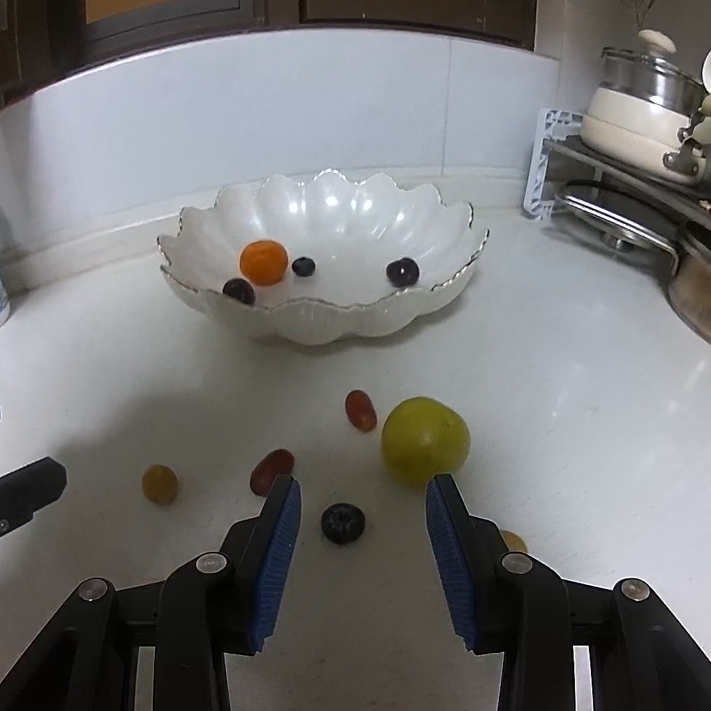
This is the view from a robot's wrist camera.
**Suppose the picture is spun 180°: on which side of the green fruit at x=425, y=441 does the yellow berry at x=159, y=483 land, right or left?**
right

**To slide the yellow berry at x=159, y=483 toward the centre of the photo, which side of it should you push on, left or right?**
left

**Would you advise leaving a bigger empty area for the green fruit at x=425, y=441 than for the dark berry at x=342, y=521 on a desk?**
yes

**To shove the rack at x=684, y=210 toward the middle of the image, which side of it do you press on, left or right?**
right

